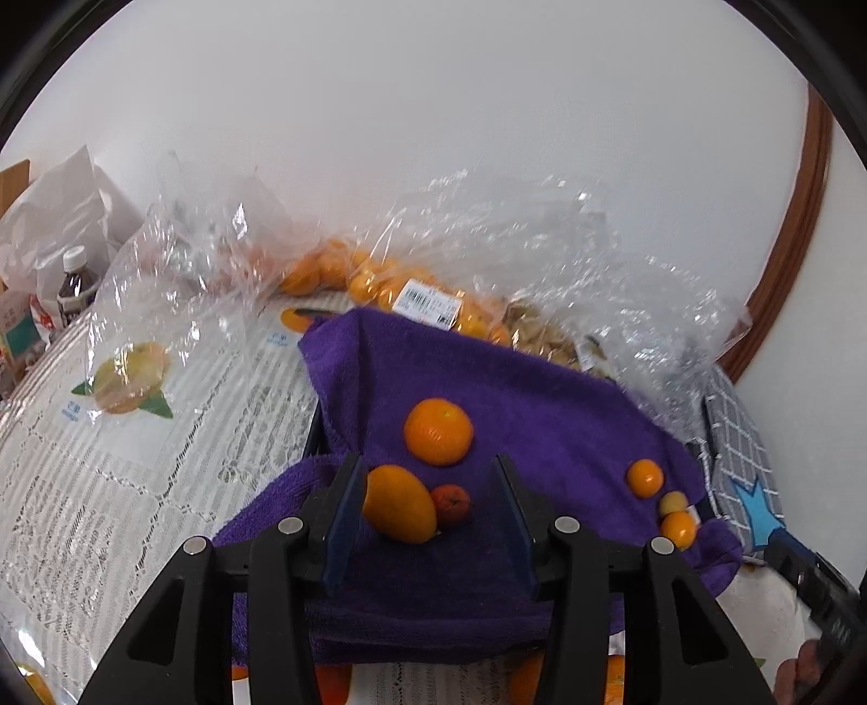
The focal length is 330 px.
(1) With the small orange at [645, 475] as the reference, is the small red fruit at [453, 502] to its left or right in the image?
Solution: left
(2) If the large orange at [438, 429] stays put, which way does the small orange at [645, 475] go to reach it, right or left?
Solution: left
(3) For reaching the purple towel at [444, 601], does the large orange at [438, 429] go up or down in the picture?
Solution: down
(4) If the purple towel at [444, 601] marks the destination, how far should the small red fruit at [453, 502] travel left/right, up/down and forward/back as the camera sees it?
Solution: left: 0.5 centimeters, then down: 4.3 centimeters, then back: 2.6 centimeters
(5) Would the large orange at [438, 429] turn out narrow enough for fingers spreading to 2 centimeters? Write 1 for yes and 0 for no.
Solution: 0
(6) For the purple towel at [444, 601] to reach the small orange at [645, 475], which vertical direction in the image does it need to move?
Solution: up
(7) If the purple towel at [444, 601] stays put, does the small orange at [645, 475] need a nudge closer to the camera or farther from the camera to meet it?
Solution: closer
